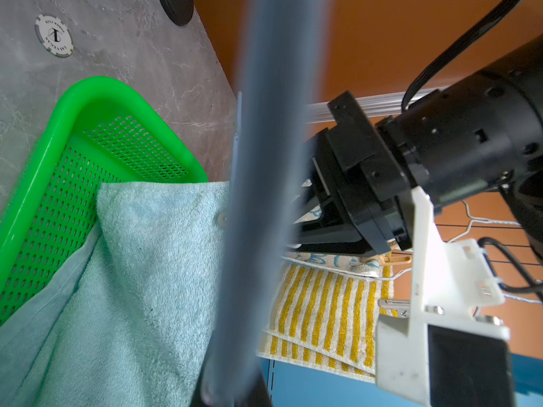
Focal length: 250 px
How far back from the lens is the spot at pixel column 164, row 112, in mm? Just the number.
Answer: 427
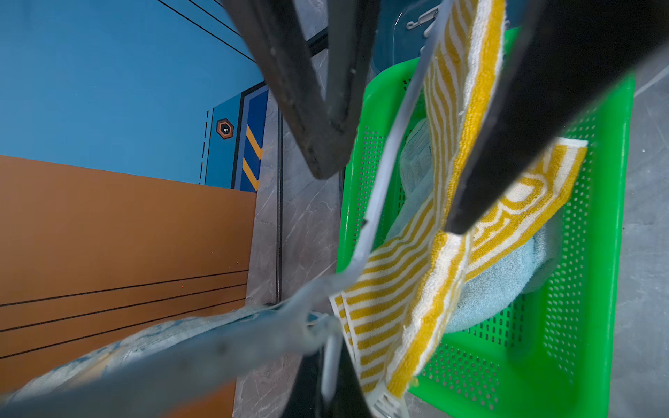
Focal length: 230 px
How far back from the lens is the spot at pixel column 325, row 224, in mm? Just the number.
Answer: 495
